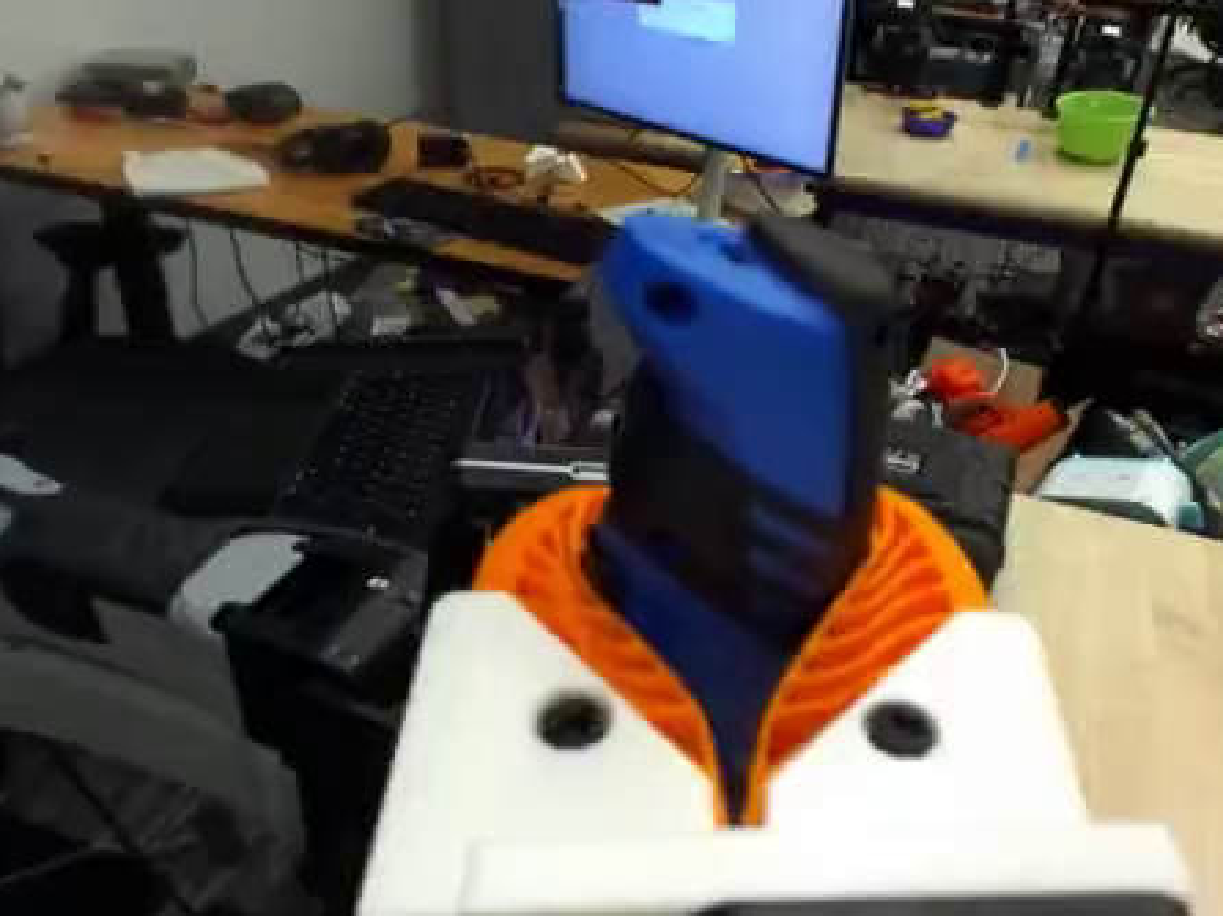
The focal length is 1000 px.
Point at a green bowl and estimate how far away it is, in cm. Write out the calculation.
Location: (1095, 113)
Edge pixels: (1057, 127), (1133, 127)
Size in pixels = 1133 − 1057 = 76 px
Physical size ≈ 16.8 cm
Depth = focal length × physical size / size in pixels = 1000 × 16.8 / 76 = 221.1 cm
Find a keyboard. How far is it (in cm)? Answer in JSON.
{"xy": [560, 234], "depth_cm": 169.2}
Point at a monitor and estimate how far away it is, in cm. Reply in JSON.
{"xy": [700, 56], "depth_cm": 160.0}
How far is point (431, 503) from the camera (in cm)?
77.6
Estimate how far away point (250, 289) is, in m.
2.96
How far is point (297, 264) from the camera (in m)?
3.21
